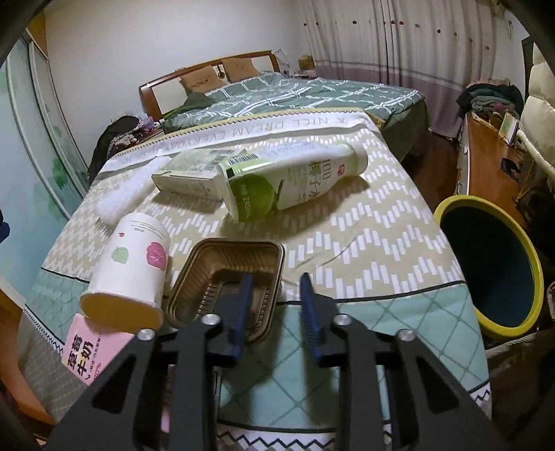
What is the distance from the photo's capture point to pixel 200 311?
0.438 ft

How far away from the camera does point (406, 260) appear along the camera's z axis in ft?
0.47

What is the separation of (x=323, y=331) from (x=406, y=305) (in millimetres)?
86

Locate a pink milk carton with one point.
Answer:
[88,354]

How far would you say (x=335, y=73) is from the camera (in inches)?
98.76

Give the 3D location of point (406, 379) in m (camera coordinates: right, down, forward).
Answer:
(0.041, 0.047, 0.043)

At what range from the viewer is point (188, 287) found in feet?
0.44

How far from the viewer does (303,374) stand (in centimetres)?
10.2

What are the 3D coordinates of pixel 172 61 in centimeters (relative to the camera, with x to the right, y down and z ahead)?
(-116.7, -188.8, 165.9)

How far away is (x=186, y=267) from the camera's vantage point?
5.37 inches

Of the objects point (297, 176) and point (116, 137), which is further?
point (116, 137)

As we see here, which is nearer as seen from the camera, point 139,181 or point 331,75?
point 139,181

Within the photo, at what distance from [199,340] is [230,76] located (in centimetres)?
276.0

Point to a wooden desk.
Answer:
(493, 163)

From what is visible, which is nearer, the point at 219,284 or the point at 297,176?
the point at 219,284

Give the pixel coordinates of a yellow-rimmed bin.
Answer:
[493,267]

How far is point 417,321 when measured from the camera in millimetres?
108

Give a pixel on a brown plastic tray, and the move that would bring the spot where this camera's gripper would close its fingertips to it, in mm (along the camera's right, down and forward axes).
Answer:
(225, 274), offset (-37, -1, 23)

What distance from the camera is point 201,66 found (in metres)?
1.88

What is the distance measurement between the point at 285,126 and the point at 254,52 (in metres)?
2.92

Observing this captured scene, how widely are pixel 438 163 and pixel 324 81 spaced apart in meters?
1.43
